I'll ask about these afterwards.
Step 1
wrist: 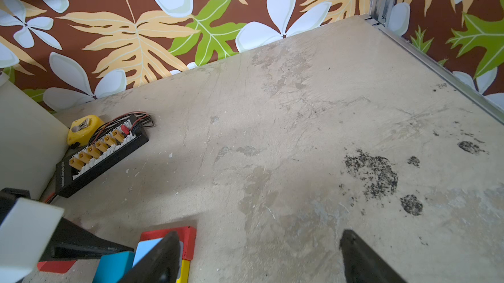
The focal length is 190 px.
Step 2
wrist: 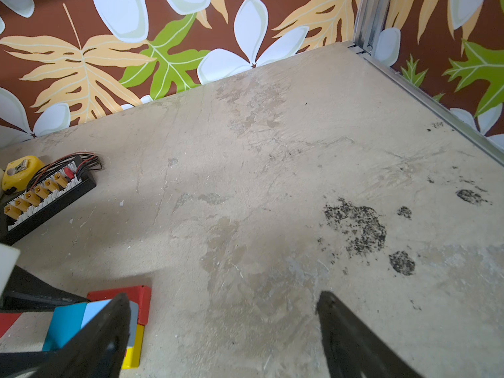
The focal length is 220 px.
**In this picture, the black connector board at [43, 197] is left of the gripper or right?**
Left

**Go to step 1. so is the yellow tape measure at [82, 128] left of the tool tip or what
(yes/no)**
Yes

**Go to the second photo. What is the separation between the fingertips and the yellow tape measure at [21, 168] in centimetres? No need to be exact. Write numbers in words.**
Forty-two centimetres

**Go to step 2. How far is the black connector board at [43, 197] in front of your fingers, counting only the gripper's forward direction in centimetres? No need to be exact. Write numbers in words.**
Twenty-one centimetres

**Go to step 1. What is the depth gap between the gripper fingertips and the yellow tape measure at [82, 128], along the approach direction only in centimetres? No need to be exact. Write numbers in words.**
Twenty-six centimetres

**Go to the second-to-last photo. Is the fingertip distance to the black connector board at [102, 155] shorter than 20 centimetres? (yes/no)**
No

